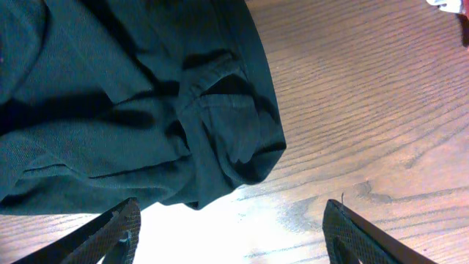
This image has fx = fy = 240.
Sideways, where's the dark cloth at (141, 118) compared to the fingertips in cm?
The lateral offset of the dark cloth at (141, 118) from the gripper fingertips is 6.4 centimeters to the left.
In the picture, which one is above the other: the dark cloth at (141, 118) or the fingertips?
The dark cloth at (141, 118) appears above the fingertips in the picture.
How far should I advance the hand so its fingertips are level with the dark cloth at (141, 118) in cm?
The forward distance from the fingertips along the gripper's pointing direction to the dark cloth at (141, 118) is 8.3 centimeters.
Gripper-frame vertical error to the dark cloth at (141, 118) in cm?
Looking through the wrist camera, the vertical separation between the gripper's forward line and the dark cloth at (141, 118) is 1.0 centimeters up.
